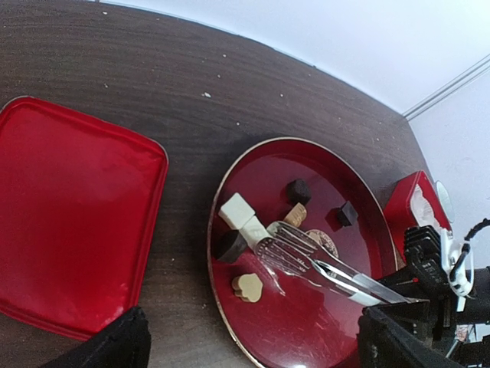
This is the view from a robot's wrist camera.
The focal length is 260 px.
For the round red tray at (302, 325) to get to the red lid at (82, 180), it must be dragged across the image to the left.
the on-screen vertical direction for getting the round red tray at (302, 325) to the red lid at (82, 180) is up
